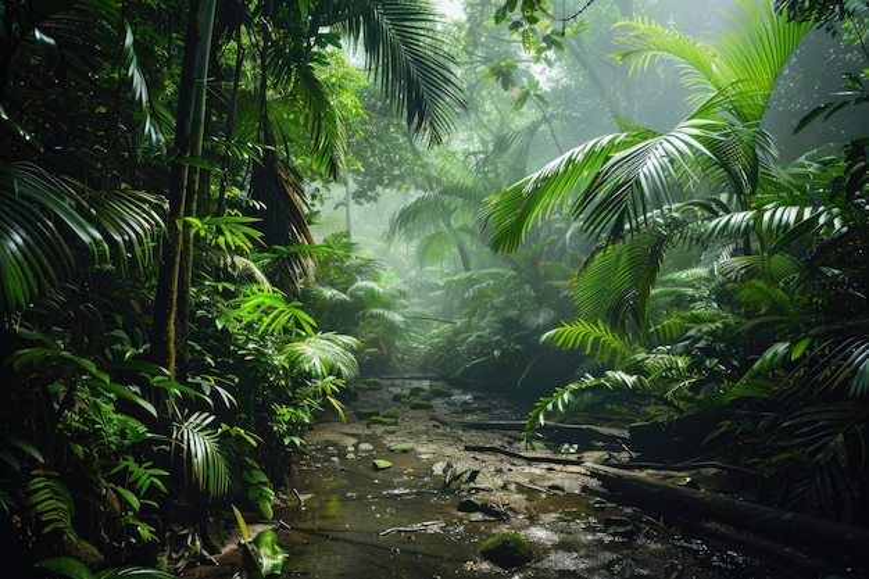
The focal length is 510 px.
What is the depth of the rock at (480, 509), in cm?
364.1
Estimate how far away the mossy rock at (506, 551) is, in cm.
287.1
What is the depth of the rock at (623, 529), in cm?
325.6
